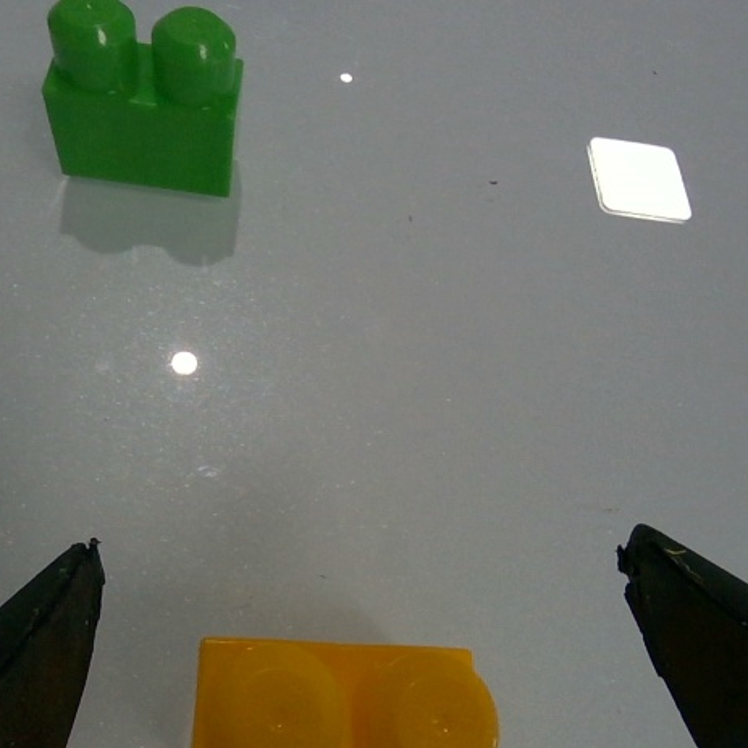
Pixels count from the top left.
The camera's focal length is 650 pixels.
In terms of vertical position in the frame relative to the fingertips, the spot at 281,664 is further down.
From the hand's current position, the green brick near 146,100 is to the left.
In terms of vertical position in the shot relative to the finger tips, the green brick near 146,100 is further up.
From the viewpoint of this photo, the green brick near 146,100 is 20.6 centimeters away.
